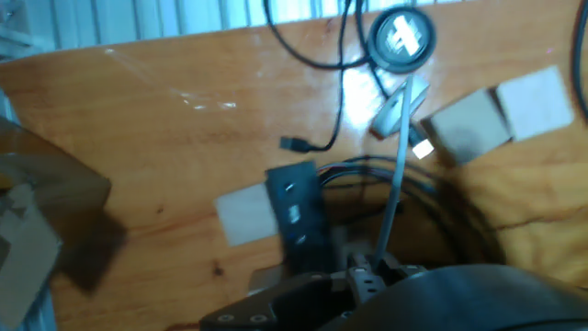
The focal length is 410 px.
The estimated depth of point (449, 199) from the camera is 40.2 cm.
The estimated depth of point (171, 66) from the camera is 42.2 cm.
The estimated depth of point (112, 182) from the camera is 43.7 cm.
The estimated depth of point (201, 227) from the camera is 43.1 cm.
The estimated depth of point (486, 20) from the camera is 38.7 cm.
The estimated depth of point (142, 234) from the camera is 43.8 cm.
